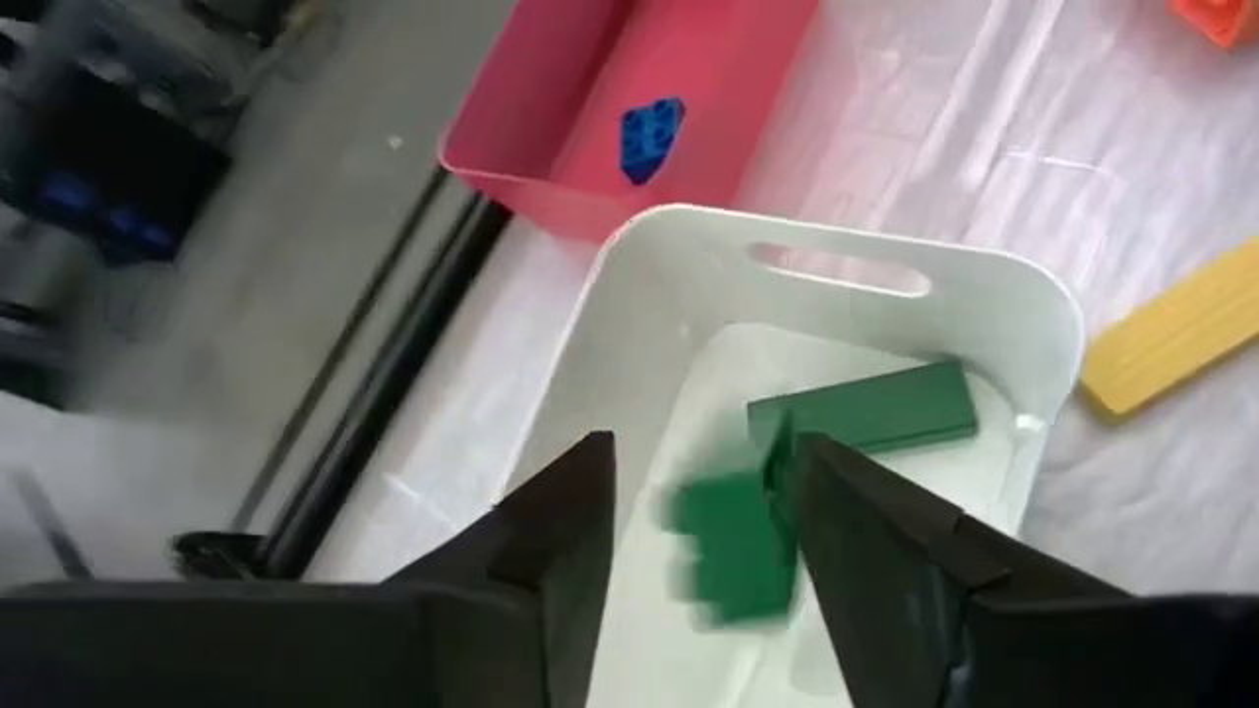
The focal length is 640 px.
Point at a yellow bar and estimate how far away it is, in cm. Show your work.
Position in the image: (1181, 335)
Edges: (1159, 296), (1205, 371)
Apparent span = √((1205 − 1159)² + (371 − 296)²) = 88 px
Actual span ≈ 2.6 cm
Distance = focal length × actual span ÷ apparent span = 640 × 2.6 ÷ 88 = 18.9 cm
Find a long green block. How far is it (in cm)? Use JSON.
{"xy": [866, 408], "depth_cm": 22.3}
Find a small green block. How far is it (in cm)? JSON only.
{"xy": [730, 549], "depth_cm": 20.2}
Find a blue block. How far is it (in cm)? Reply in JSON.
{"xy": [654, 138], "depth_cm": 30.3}
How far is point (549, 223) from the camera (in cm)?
31.8
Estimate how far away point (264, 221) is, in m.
2.069
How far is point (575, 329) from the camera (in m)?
0.211
